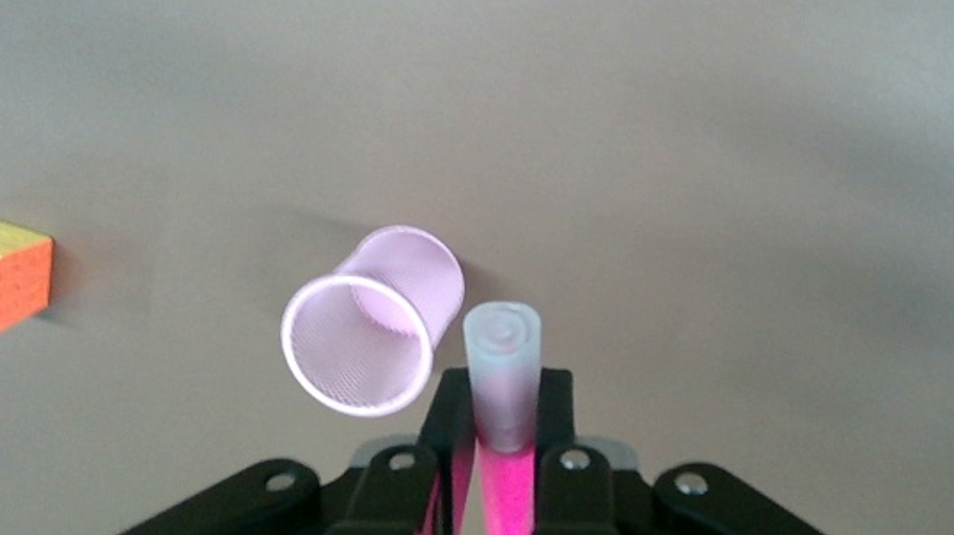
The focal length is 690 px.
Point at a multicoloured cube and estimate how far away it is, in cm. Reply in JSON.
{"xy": [9, 275], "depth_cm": 48.7}
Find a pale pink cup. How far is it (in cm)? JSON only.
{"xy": [371, 319], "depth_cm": 49.8}
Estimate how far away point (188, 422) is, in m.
0.550
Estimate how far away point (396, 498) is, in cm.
10.7
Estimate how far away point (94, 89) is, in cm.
48.5
